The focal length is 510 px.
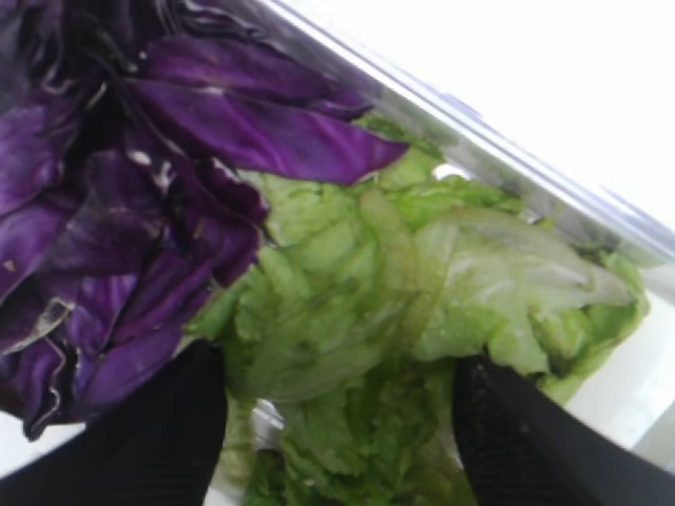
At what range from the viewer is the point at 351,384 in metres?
0.123

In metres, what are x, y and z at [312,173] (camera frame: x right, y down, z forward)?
(-0.007, -0.015, 0.125)

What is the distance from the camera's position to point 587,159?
0.131 metres

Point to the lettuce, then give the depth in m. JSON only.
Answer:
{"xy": [423, 307], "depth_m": 0.113}

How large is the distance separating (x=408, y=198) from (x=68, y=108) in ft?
0.244

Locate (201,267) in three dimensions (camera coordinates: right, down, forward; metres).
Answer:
(-0.036, 0.008, 0.134)

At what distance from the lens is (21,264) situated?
12.5 cm

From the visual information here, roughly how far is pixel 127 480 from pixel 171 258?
0.071 meters

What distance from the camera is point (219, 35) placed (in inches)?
4.52

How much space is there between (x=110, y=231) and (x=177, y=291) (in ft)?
0.081

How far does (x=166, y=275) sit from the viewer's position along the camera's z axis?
0.446 feet

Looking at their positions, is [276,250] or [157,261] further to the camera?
[157,261]

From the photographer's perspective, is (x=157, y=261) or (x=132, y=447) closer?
(x=132, y=447)

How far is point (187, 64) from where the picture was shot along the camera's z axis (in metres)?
0.116

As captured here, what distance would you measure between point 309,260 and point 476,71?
0.066 m

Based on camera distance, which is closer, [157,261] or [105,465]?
[105,465]

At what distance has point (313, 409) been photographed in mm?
124

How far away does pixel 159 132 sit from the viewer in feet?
0.383
